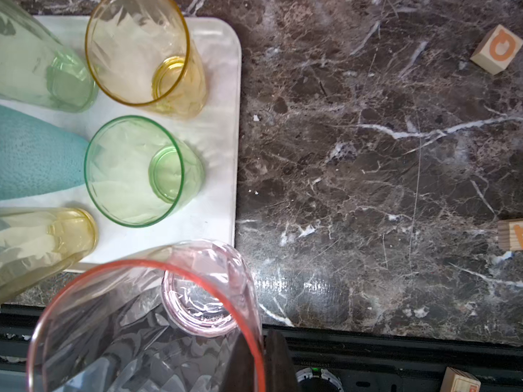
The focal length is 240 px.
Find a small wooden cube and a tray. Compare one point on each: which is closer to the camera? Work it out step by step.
Small wooden cube: at (497, 49), depth ≈ 24.0 cm
Tray: at (205, 218), depth ≈ 28.7 cm
Compare the depths: 24.0 < 28.7
Closer: small wooden cube
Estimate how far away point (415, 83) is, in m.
0.261
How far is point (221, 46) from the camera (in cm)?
26.7
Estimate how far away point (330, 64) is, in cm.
26.6
